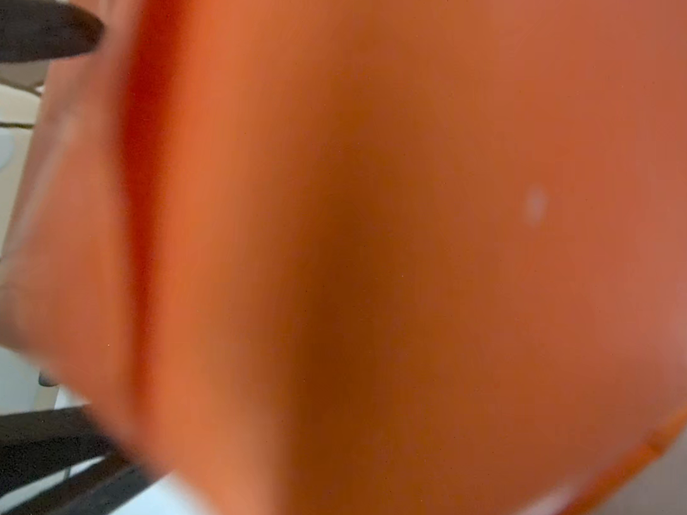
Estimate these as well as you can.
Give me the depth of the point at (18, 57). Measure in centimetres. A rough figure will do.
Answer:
approximately 8 cm
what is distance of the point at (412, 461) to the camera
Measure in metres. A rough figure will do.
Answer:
approximately 0.06 m
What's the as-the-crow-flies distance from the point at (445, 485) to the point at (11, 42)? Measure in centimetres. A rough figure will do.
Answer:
approximately 10 cm
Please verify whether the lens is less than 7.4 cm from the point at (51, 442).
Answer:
no
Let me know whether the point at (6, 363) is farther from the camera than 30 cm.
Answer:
yes
